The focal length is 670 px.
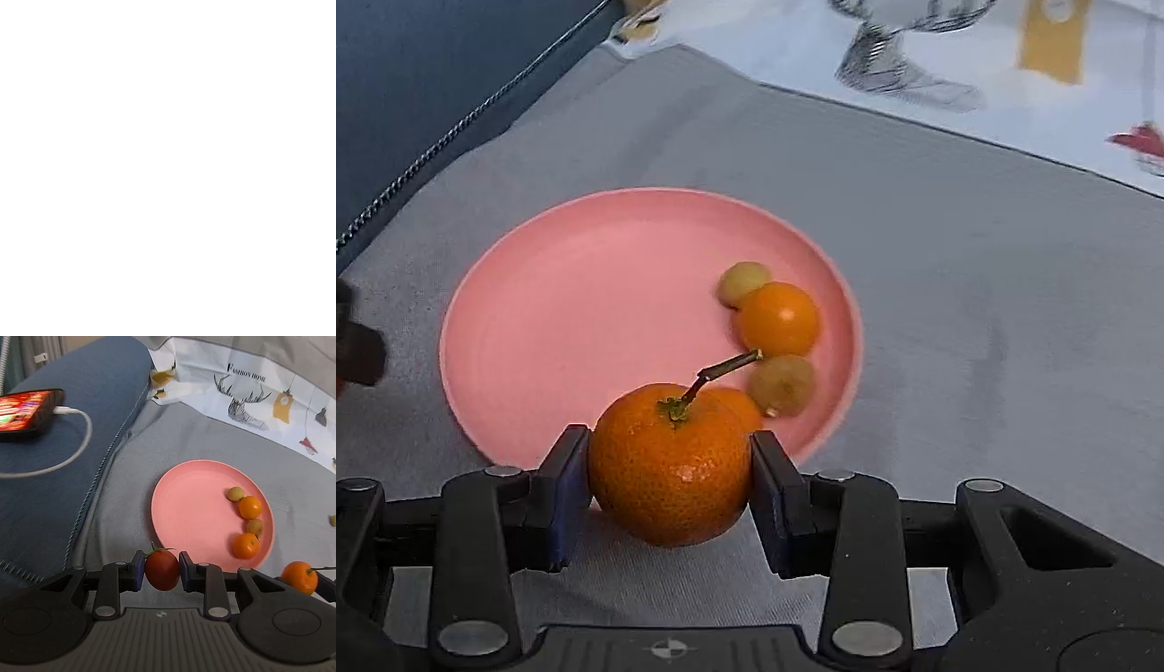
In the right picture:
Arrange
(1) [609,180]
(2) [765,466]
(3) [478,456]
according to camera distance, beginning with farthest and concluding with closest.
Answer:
1. (1) [609,180]
2. (3) [478,456]
3. (2) [765,466]

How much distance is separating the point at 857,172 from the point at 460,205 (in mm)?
255

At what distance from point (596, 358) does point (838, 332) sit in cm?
11.7

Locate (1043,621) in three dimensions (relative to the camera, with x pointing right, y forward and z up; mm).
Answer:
(31, 61, -30)

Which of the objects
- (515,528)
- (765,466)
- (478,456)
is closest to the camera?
(515,528)

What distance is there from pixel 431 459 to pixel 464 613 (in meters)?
0.24

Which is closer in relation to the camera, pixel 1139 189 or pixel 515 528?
pixel 515 528

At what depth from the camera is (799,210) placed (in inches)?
16.09

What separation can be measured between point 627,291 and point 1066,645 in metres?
0.31

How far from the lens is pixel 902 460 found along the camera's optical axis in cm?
29.5

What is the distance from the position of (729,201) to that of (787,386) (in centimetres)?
12.6

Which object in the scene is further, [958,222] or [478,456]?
[958,222]

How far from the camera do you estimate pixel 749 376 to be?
12.36 inches

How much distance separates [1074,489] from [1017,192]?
226 millimetres

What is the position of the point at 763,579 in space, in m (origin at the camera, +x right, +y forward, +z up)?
(0.007, 0.256, -0.097)

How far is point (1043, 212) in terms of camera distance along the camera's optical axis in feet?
1.37

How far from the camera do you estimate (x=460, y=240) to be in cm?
35.0

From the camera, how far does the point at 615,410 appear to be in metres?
0.13

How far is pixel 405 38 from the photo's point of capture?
0.33m

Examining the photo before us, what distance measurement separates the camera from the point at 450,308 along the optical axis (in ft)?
0.99

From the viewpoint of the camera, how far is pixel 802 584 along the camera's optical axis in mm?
255

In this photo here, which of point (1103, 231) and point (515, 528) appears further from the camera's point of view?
point (1103, 231)

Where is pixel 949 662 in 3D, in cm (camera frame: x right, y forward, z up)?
(2.0, 5.7, -3.1)
